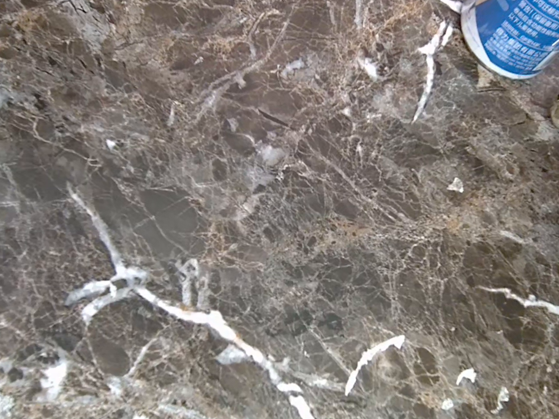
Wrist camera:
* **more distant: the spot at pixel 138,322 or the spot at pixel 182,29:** The spot at pixel 182,29.
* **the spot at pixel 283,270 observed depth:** 8.2 inches.
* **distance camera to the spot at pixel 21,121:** 8.0 inches.
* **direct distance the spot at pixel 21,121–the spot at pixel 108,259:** 2.8 inches.
